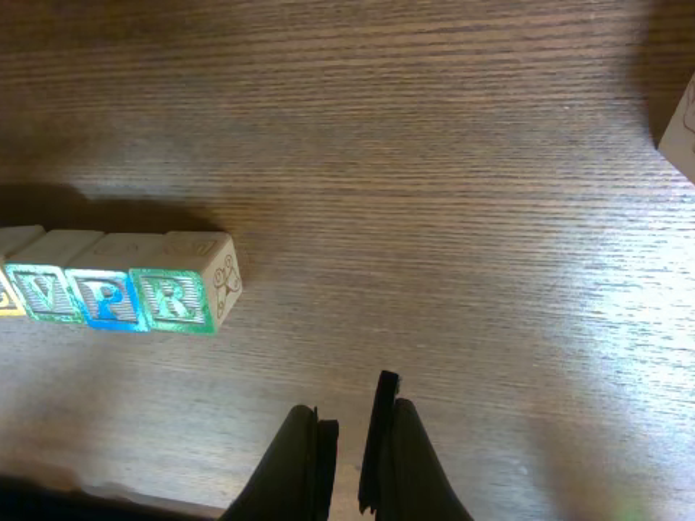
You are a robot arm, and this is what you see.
distance from camera to the point at (174, 216): 0.194 metres
distance from camera to the point at (469, 255): 0.180 metres
distance from camera to the point at (245, 294): 0.210 metres
distance from camera to the point at (3, 371): 0.277 metres
distance from camera to the point at (294, 359): 0.225 metres
